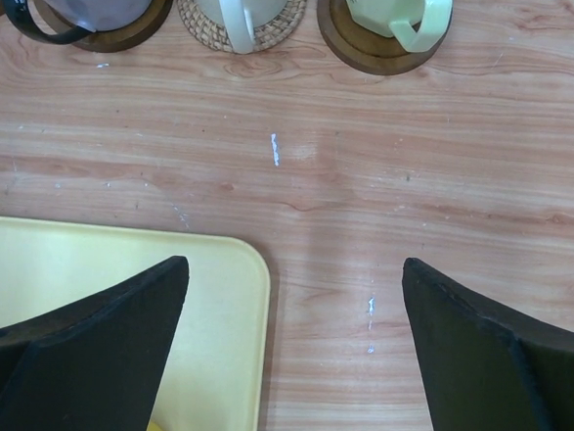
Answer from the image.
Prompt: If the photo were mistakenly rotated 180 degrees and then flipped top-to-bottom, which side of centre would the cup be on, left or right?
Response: left

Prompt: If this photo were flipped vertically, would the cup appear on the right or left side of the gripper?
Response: right

